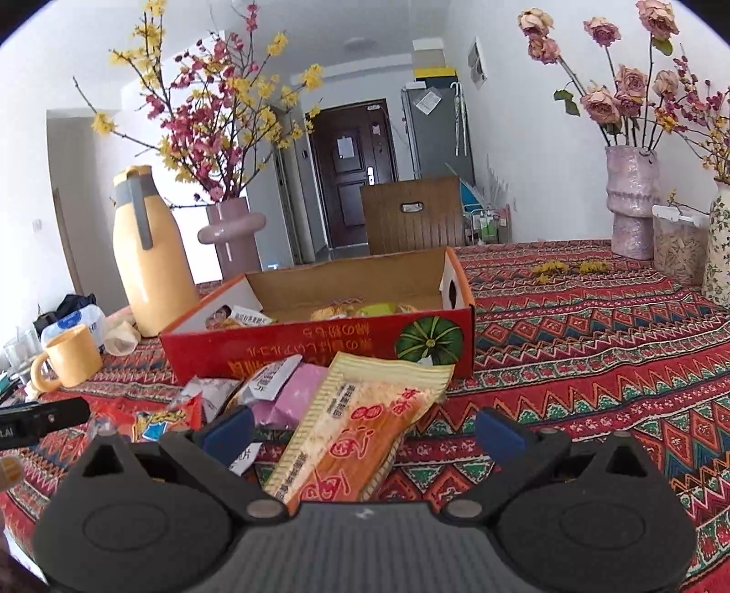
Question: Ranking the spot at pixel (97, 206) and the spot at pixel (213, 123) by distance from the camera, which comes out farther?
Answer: the spot at pixel (97, 206)

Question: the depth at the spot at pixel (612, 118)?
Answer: around 0.374 metres

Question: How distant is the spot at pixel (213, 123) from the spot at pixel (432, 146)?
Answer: around 2.763 metres

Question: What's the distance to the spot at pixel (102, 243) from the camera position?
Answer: around 2.984 metres

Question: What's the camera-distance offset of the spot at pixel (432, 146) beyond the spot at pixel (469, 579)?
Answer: around 2.719 metres

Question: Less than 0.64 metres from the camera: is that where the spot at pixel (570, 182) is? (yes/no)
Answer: no

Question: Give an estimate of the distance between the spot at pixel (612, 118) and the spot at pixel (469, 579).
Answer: around 0.655 metres

